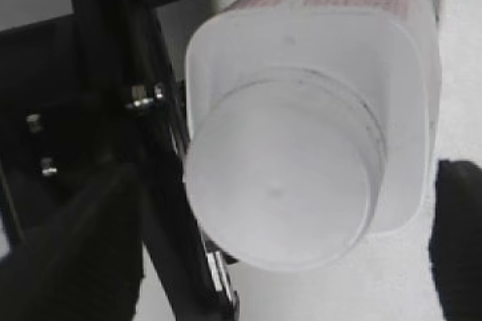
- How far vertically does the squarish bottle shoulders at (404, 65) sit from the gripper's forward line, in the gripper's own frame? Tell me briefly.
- Around 16 millimetres up, I think.
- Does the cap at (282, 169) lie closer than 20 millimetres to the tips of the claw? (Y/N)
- Y
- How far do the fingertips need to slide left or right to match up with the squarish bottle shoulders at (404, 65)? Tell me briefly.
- I'd say 26 millimetres right.
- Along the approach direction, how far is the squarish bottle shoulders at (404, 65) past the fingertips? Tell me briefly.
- 30 millimetres more.
